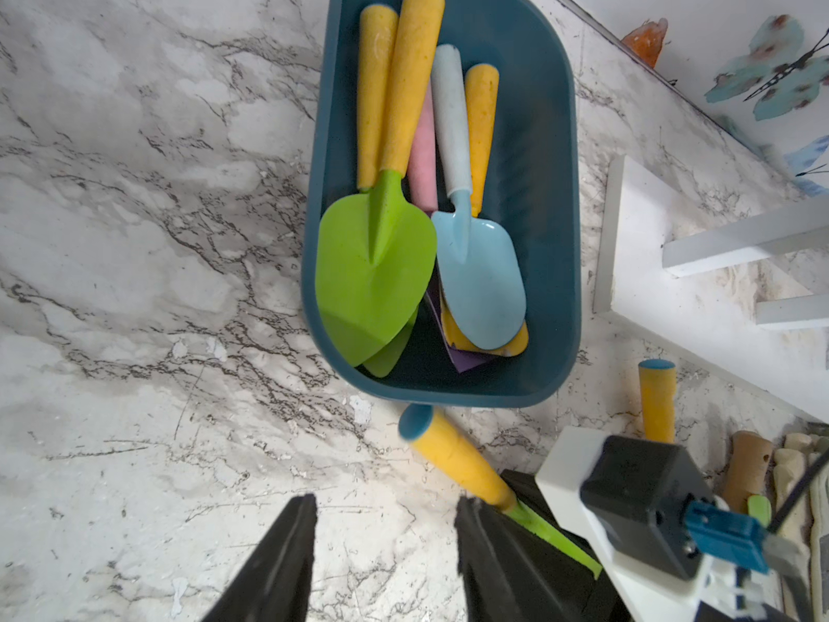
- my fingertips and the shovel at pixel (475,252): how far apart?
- 179 mm away.
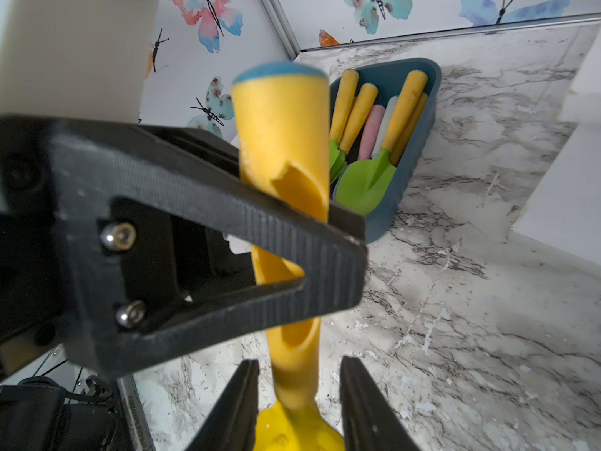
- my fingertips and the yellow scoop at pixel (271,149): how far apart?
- 76 mm away.
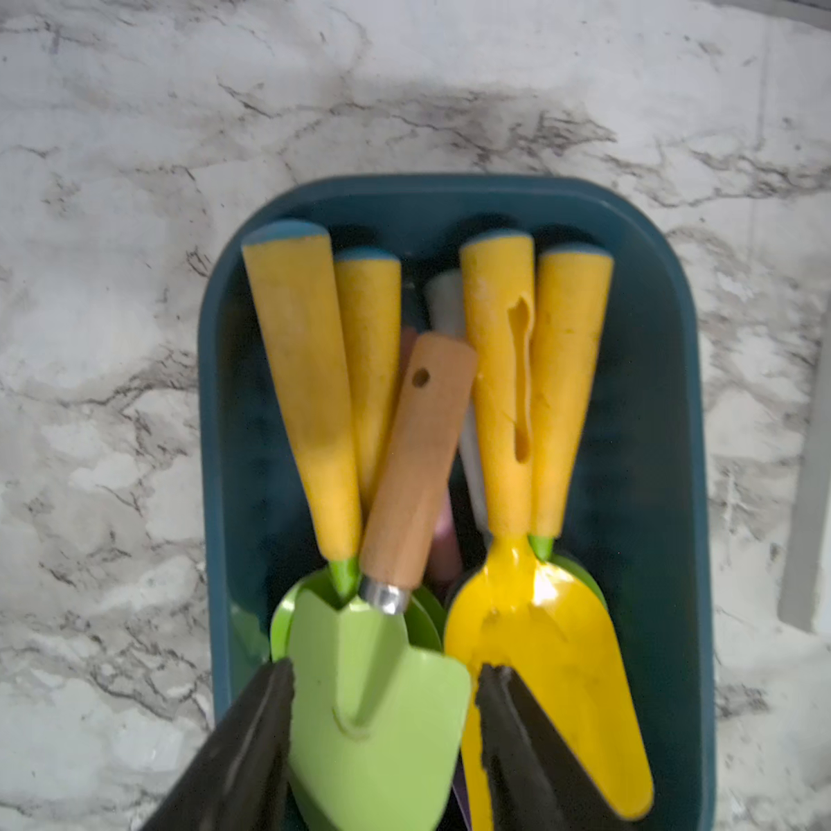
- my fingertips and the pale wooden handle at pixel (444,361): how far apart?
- 96 mm away.
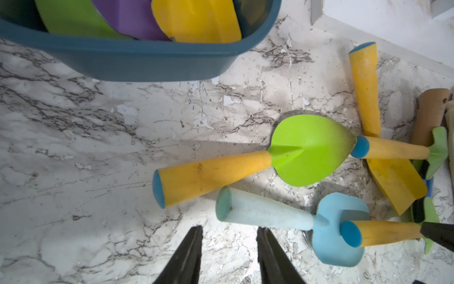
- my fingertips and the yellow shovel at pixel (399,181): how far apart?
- 250 mm away.
